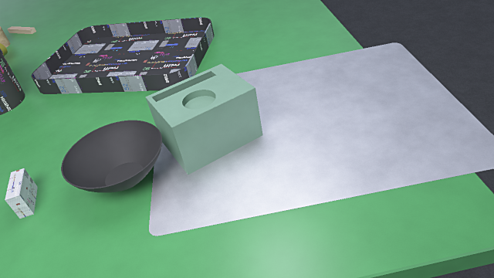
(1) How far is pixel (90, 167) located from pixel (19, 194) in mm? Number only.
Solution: 87
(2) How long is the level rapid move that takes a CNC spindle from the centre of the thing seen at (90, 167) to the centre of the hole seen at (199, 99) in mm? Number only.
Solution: 123
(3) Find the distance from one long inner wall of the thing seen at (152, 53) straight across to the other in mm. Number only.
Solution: 228
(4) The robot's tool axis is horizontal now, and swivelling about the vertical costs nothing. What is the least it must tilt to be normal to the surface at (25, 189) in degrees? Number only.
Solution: 0
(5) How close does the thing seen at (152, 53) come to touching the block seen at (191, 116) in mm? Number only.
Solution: 117
